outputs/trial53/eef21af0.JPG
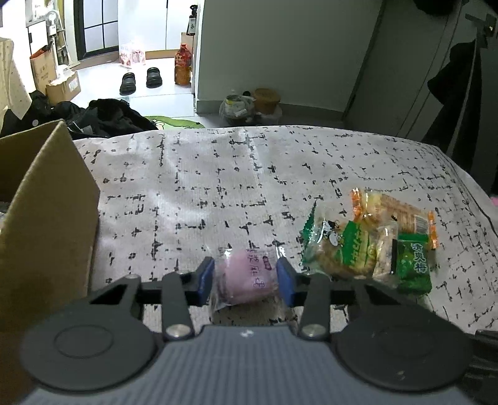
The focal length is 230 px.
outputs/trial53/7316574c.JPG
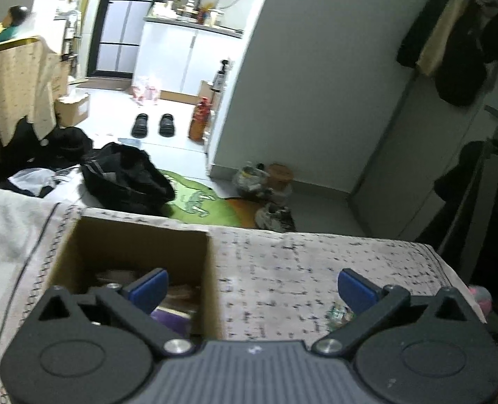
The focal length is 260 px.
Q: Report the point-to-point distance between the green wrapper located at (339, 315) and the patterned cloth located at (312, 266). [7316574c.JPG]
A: 10 centimeters
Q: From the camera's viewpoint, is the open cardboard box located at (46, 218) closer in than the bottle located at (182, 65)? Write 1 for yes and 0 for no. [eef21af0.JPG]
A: 1
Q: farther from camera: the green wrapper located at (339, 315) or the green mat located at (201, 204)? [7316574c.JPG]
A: the green mat
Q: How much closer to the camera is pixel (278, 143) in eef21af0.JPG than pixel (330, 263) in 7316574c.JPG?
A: 15 centimeters
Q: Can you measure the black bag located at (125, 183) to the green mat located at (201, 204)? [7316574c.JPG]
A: 40 centimeters
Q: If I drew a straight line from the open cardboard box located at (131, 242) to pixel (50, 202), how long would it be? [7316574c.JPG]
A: 22 centimeters
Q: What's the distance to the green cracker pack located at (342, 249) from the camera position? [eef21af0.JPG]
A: 17 centimeters
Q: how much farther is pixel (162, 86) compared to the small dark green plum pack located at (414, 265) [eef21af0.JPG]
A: 120 centimeters
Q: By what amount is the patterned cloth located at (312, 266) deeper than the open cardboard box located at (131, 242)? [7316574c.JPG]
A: 15 centimeters
